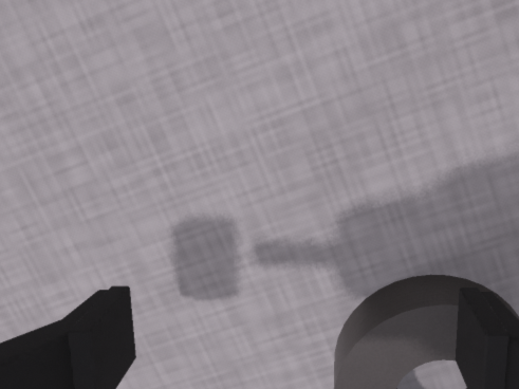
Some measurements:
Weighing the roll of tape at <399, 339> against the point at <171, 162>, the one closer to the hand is the roll of tape.
